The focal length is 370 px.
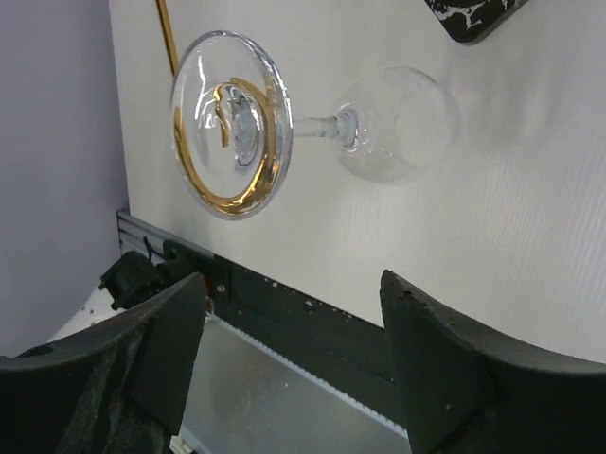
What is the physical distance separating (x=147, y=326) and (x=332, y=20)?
15.61 inches

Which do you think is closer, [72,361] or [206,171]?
[72,361]

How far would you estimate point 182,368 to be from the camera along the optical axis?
118 mm

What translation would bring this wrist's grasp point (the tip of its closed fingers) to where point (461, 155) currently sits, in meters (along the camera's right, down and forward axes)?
(0.149, -0.088, 0.189)

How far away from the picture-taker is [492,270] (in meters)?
0.342

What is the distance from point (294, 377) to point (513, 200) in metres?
0.396

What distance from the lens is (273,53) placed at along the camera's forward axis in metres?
0.455

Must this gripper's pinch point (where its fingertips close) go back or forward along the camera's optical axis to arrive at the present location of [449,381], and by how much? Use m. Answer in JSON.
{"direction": "back", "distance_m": 0.065}

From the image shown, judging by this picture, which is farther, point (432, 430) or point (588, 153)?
point (588, 153)

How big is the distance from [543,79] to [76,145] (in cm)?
79.5

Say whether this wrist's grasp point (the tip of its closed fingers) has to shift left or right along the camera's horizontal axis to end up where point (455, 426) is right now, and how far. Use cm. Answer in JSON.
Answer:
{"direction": "right", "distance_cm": 3.7}

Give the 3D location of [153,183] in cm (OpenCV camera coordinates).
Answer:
(-28.7, -8.9, 71.3)

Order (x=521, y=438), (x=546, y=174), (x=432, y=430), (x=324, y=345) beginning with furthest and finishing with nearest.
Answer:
(x=324, y=345) → (x=546, y=174) → (x=432, y=430) → (x=521, y=438)

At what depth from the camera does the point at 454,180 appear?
0.347 metres

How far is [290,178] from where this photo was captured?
18.93 inches

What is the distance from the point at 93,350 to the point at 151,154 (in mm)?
691

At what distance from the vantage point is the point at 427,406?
9.8cm

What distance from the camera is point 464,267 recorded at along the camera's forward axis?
1.176 feet

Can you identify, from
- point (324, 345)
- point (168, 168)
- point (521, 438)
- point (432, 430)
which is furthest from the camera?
point (168, 168)

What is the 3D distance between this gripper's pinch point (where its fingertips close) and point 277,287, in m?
0.397

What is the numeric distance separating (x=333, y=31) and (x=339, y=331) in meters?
0.354

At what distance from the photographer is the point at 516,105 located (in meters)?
0.301

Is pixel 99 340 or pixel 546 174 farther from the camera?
pixel 546 174

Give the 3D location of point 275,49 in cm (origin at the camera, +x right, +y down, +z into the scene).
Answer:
(-3.4, -22.1, 45.2)

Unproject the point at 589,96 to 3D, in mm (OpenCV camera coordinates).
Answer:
(211, -99, 271)

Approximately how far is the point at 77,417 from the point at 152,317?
1.36 inches

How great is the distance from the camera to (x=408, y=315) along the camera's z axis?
114 mm
